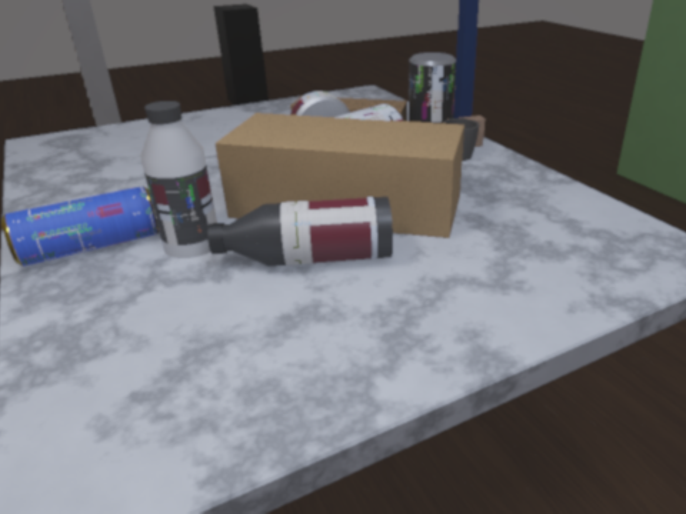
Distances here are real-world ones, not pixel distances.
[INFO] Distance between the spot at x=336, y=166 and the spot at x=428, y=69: 28 cm
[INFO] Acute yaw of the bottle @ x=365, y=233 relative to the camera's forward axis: 89°
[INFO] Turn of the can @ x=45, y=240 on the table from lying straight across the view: 26°
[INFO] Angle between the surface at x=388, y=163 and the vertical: 0°
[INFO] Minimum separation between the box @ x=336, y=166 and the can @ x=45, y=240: 7 cm
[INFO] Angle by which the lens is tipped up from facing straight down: 59°
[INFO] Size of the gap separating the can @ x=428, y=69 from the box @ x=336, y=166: 16 cm
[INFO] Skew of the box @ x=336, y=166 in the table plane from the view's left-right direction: 16°
